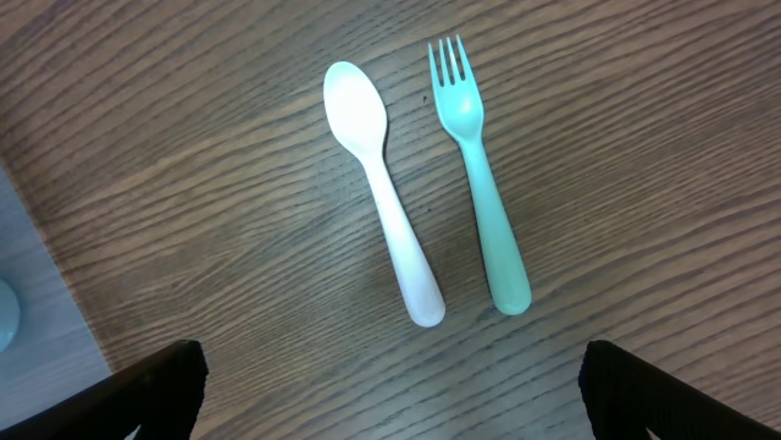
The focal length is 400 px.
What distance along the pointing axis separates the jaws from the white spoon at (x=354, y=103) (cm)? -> Along the tool axis, the white spoon at (x=354, y=103) sits beyond the tool tip by 15.7 centimeters.
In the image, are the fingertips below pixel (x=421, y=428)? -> No.
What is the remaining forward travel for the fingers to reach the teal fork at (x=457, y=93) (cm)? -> Only counting the approach direction, the teal fork is forward of the fingertip plane by 15.8 centimeters.
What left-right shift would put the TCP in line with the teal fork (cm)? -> Relative to the jaws, the side-to-side position of the teal fork is 3.8 centimeters to the right.
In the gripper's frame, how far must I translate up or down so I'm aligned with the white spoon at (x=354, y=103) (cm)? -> The gripper's vertical error to the white spoon at (x=354, y=103), expressed in its own frame, is 3.7 centimeters up.
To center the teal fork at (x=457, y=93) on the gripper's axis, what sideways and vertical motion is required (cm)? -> To line the gripper up with the teal fork at (x=457, y=93) in its own frame, it should move 3.8 centimeters to the right and 4.3 centimeters up.
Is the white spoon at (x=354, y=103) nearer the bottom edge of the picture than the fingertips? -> No.
